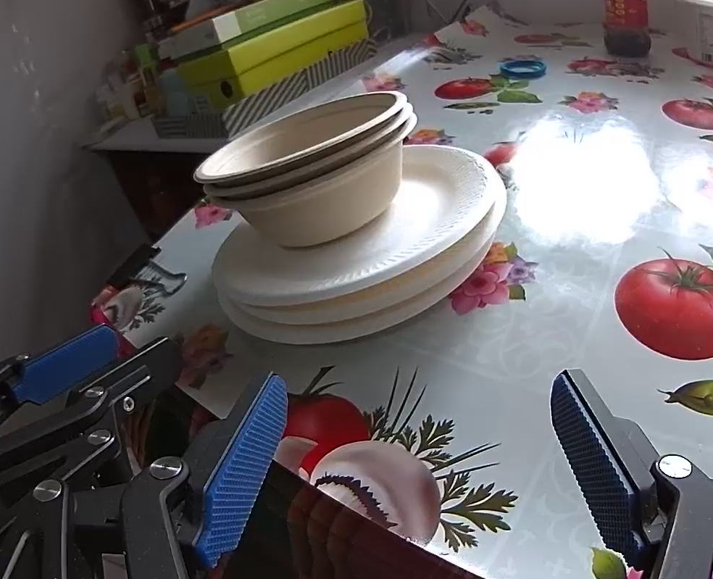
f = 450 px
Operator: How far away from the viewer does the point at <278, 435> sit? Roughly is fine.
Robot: Roughly 0.11 metres
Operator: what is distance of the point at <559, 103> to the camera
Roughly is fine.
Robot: Roughly 0.36 metres
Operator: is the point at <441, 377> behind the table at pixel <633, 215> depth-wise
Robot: Nope
